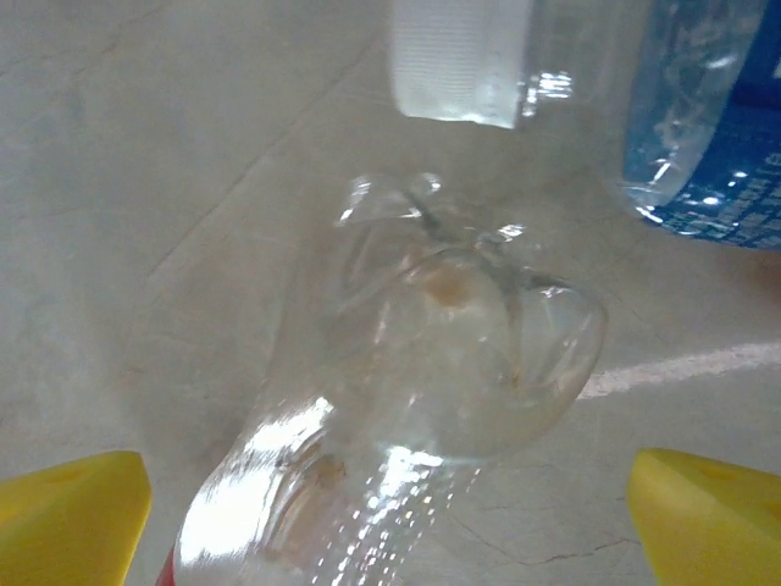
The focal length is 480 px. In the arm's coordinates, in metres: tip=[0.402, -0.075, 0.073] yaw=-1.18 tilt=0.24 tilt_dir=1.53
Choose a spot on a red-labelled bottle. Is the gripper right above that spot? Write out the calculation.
Red-labelled bottle: at (450, 366)
Spot straight below the gripper: (422, 364)
Error right in the picture ~ 0.008 m
Error up in the picture ~ 0.000 m
Picture right, in the arm's axes = (cos(yaw), sin(yaw)) = (cos(-1.18), sin(-1.18)) = (0.381, -0.925)
Picture up, in the arm's axes = (-sin(yaw), cos(yaw)) = (0.925, 0.381)
Move = error right * picture right + error up * picture up = 0.008 * (0.381, -0.925) + 0.000 * (0.925, 0.381) = (0.003, -0.007) m
New position = tip + move = (0.402, -0.075) + (0.003, -0.007) = (0.405, -0.082) m
Length of the move = sqrt(0.003**2 + (-0.007)**2) = 0.008 m
Lined up (within 0.02 m)? 0.008 < 0.02, so yes
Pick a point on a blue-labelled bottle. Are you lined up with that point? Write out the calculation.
Blue-labelled bottle: at (714, 134)
Spot straight below the gripper: (422, 364)
Error right in the picture ~ 0.041 m
Error up in the picture ~ 0.063 m
Picture right, in the arm's axes = (cos(yaw), sin(yaw)) = (cos(-1.18), sin(-1.18)) = (0.381, -0.925)
Picture up, in the arm's axes = (-sin(yaw), cos(yaw)) = (0.925, 0.381)
Move = error right * picture right + error up * picture up = 0.041 * (0.381, -0.925) + 0.063 * (0.925, 0.381) = (0.074, -0.014) m
New position = tip + move = (0.402, -0.075) + (0.074, -0.014) = (0.476, -0.089) m
Length of the move = sqrt(0.074**2 + (-0.014)**2) = 0.075 m
Lined up (within 0.02 m)? 0.075 >= 0.02, so no
